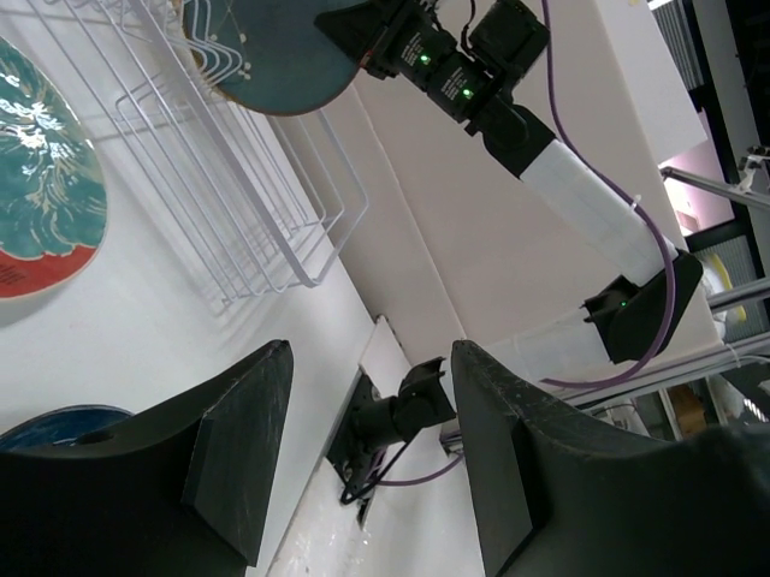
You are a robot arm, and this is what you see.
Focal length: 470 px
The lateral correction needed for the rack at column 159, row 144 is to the left.
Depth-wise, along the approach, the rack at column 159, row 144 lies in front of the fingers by 33.5 centimetres.
